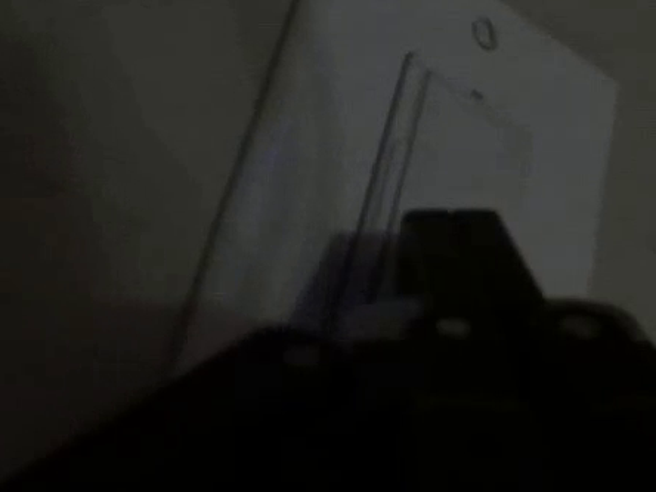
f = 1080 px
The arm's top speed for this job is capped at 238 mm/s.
Find the depth of the spot at pixel x=349, y=67. (in cm) Digits only.
=> 21.3
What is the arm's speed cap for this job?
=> The arm's speed is capped at 238 mm/s.
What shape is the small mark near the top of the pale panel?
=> A small oval ring
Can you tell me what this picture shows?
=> A dim, blurry view of a pale panel with a small oval mark and a raised or outlined rectangular part, with the dark silhouette of what looks like a gripper in front of it.
Distance from camera to the spot at pixel x=467, y=155: does it exceed 10 cm? (Y/N)
=> Y
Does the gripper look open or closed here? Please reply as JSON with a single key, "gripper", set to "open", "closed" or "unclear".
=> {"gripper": "unclear"}
